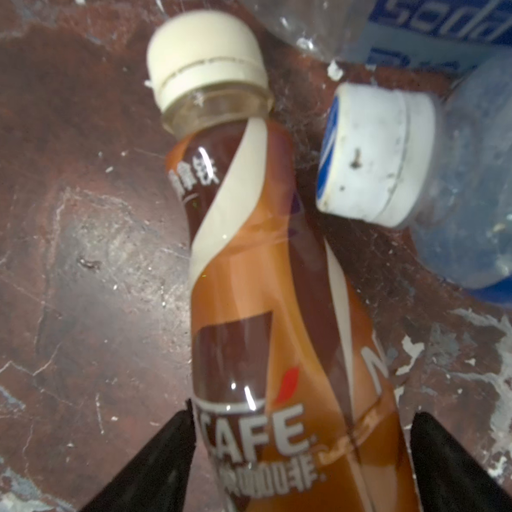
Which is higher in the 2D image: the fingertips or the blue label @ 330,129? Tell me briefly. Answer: The blue label @ 330,129 is higher in the 2D image.
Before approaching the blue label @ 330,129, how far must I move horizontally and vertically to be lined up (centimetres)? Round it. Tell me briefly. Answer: Move the gripper 1cm right and 8cm up.
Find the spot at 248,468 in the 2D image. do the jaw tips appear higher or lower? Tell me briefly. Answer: In the 2D image, the jaw tips appear higher than the spot at 248,468.
